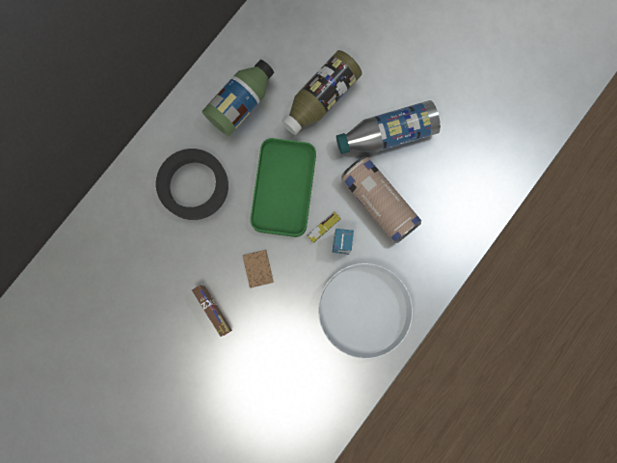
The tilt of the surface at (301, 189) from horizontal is 0 degrees.
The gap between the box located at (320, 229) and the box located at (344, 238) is 1.0 cm.
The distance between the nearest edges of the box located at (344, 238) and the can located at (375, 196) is 4.1 cm.
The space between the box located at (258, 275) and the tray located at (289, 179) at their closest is 2.5 cm.
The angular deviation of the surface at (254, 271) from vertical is 90 degrees.
